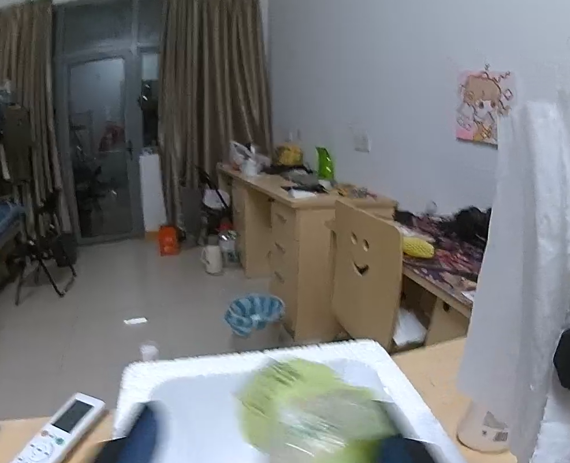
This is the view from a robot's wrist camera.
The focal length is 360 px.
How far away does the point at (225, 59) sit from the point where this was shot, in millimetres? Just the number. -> 3185
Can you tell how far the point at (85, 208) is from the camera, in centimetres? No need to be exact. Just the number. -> 322
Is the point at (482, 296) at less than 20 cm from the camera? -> yes
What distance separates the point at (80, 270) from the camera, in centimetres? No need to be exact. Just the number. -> 266
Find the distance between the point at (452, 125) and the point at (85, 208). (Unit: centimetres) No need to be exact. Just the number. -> 328
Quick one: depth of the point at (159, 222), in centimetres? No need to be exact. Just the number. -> 342
